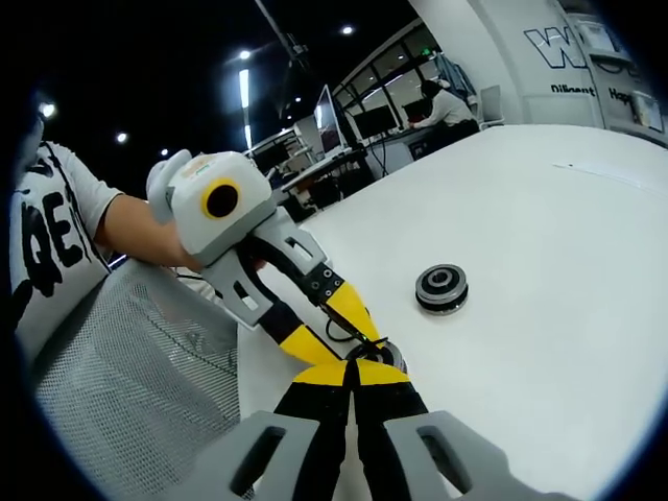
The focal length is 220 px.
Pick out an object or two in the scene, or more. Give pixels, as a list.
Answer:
- thin black ring (367,342)

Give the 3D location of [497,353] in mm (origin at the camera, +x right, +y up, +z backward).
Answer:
(96, -60, -104)

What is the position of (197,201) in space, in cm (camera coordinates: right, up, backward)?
(-8.7, 3.3, -10.8)

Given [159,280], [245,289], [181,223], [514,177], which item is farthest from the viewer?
[514,177]

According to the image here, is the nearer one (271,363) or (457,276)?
(457,276)

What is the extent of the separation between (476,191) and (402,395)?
12.96 inches

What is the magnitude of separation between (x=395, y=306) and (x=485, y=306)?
7.8 centimetres

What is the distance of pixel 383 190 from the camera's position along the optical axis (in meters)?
0.51

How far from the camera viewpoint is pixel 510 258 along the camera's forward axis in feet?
0.52

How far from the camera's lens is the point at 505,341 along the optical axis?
10.7 cm

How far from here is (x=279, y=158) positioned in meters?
3.20

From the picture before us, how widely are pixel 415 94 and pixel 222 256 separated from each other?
4.06 meters

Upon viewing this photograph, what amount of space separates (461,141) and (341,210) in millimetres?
555

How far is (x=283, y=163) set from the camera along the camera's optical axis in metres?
3.25

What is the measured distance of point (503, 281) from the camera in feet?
0.48

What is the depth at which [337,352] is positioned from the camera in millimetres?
171

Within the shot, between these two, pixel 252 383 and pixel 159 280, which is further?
pixel 159 280

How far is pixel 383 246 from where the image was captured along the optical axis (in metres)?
0.28
